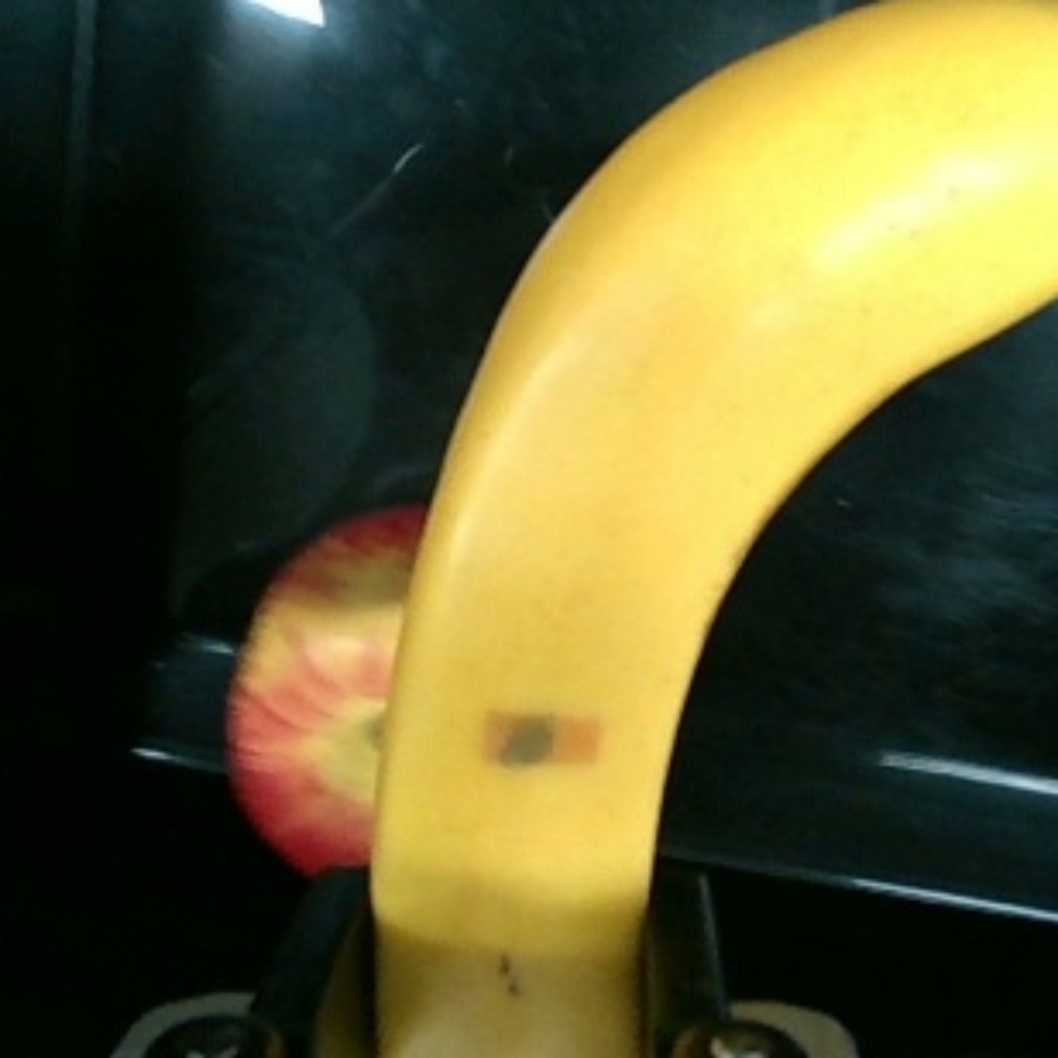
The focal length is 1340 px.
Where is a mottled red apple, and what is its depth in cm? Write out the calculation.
Pixel: (324, 736)
Endpoints: (285, 860), (340, 524)
Apparent span = √((340 − 285)² + (860 − 524)²) = 340 px
Physical span ≈ 6.7 cm
Depth = focal length × physical span ÷ apparent span = 1340 × 6.7 ÷ 340 = 26.4 cm
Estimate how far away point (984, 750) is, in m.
0.304
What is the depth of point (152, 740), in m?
0.315
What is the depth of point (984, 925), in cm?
30.7
